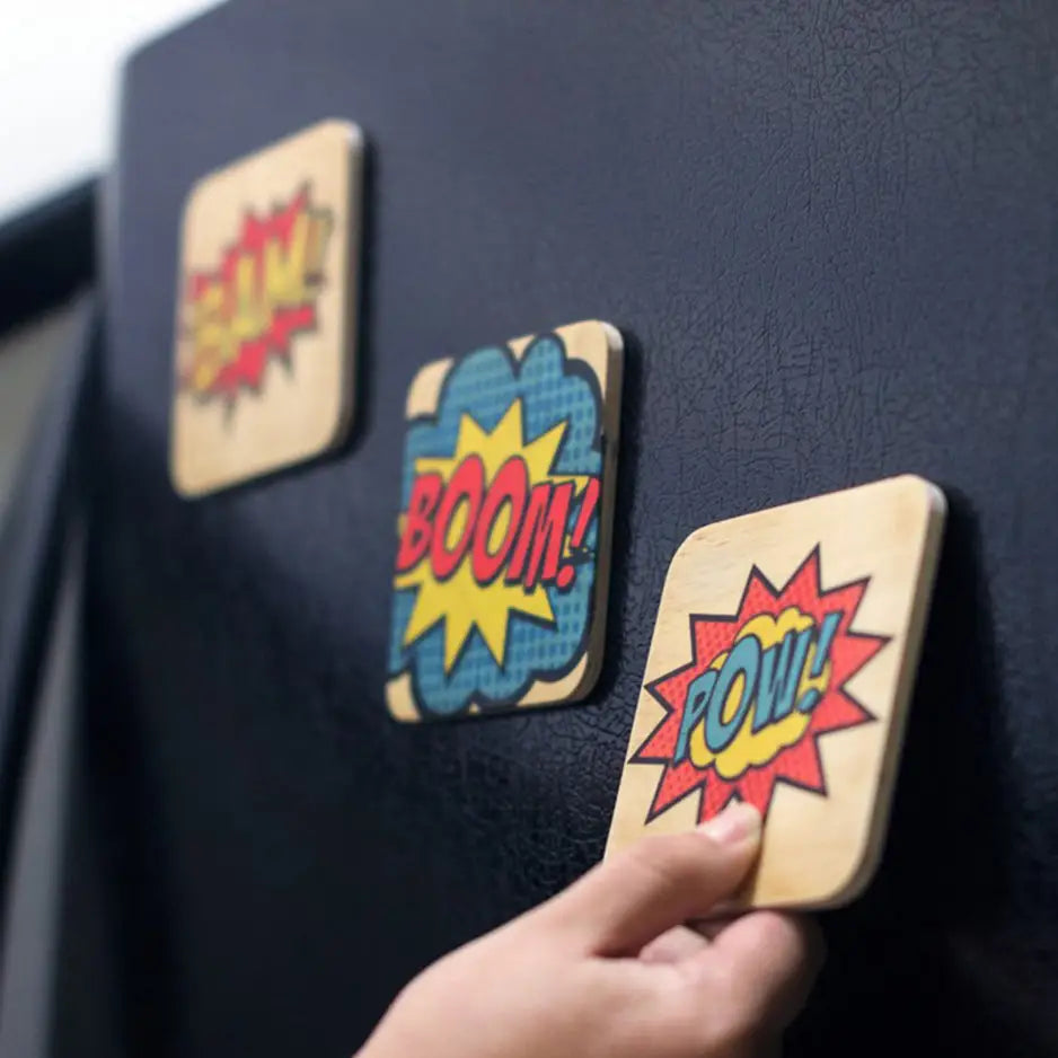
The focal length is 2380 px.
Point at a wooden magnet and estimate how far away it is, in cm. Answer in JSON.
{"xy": [786, 682], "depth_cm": 50.2}
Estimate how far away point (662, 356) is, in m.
0.564
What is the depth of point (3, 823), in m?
0.722
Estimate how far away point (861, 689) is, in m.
0.485
